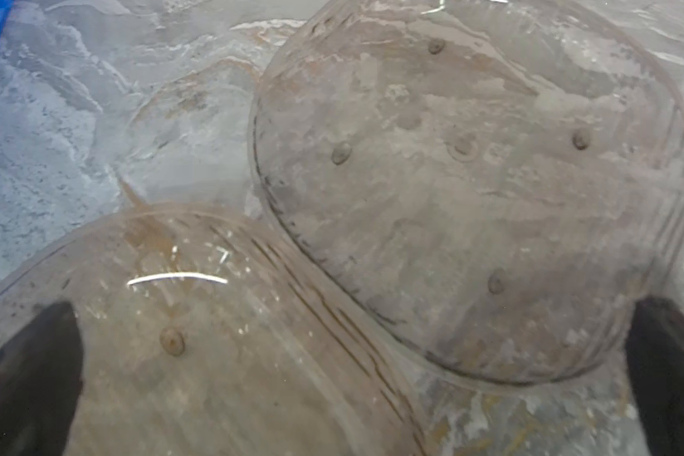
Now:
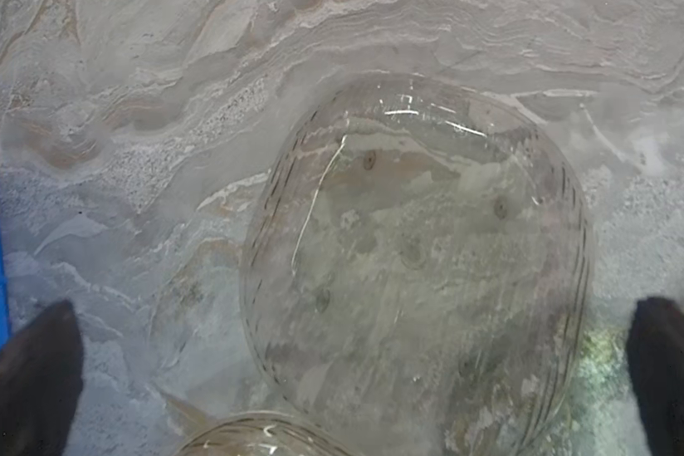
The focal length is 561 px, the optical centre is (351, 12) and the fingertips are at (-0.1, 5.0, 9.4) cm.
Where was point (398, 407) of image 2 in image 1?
[398, 298]
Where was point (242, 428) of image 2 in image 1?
[192, 224]
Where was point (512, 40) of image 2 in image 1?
out of view
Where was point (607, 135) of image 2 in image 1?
out of view
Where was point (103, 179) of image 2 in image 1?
out of view
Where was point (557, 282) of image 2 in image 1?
[635, 238]
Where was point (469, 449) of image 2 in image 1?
[476, 379]
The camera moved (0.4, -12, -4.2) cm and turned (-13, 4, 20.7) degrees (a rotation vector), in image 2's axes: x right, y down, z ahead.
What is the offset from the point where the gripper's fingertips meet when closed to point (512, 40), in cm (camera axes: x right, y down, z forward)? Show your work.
Same point in image 1: out of view, so can't triangulate
Depth ~ 29.8 cm
Right of the camera = (x - centre x) * depth / focal length = (512 - 351) * 29.8 / 561 = 8.6 cm
Down from the camera = (y - centre y) * depth / focal length = (40 - 12) * 29.8 / 561 = 1.5 cm
Offset = (right, down, depth) - fingertips = (8.6, 1.5, 29.8) - (-0.1, 5.0, 9.4) = (8.7, -3.5, 20.4) cm
Would the fingertips close on that exact spot? no
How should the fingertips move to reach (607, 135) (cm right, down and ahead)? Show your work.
Same point in image 1: out of view, so can't triangulate
Depth ~ 27.0 cm
Right of the camera ~ 12.3 cm
Down from the camera ~ 5.6 cm
Offset = (right, down, depth) - fingertips = (12.3, 5.6, 27.0) - (-0.1, 5.0, 9.4) = (12.4, 0.6, 17.6) cm
Would the fingertips close on that exact spot? no
